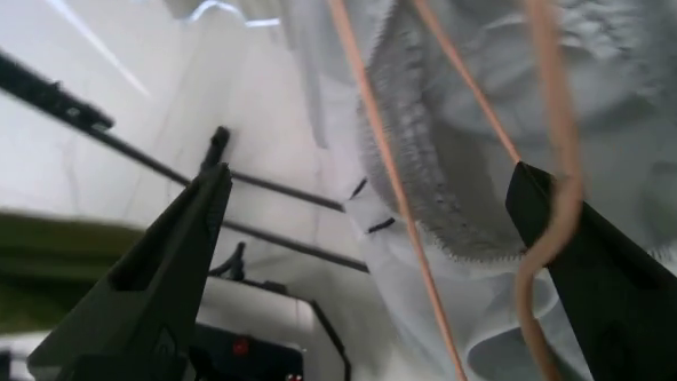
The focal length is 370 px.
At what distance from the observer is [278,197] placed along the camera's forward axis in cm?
109.2

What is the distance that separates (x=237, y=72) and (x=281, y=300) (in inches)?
30.27

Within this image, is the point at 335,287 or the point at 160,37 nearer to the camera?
the point at 335,287

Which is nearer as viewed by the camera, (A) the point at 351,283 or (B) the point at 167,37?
(A) the point at 351,283

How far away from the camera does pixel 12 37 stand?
123.8cm

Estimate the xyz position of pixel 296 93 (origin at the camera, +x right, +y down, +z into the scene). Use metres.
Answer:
(-0.133, -0.310, 1.167)

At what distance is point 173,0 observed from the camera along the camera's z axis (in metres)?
1.161

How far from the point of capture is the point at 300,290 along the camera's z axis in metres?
1.036

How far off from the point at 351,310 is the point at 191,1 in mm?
1102

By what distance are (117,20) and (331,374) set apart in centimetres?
131.0

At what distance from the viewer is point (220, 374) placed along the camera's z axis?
0.734 metres

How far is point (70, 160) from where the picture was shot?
1.142m

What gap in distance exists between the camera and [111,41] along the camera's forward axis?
4.024 ft

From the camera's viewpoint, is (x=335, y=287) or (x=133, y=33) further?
(x=133, y=33)

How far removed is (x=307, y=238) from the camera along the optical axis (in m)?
1.065

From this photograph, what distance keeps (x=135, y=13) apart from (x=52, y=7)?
300mm

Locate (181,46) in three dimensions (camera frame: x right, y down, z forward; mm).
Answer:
(-526, -483, 1218)

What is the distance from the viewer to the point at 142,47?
48.00 inches

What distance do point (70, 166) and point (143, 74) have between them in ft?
1.204

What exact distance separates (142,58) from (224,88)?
306mm

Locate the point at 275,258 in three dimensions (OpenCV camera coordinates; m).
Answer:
(-0.182, 0.192, 1.057)
